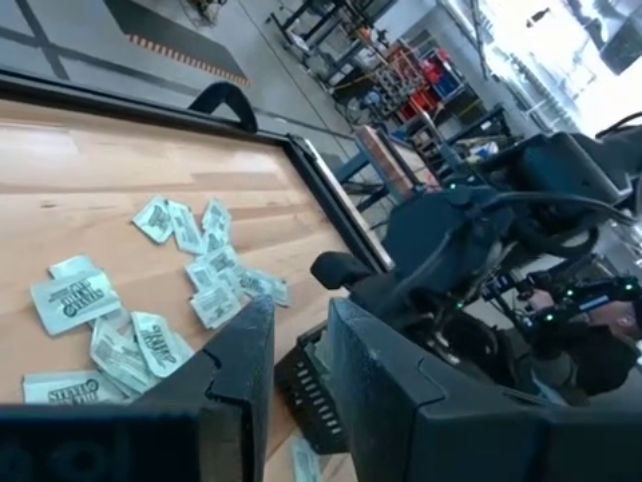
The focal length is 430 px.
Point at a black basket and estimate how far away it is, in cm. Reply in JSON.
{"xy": [300, 386], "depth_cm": 39.3}
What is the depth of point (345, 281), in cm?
40.0
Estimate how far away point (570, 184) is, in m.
0.296
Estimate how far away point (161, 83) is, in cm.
260.7
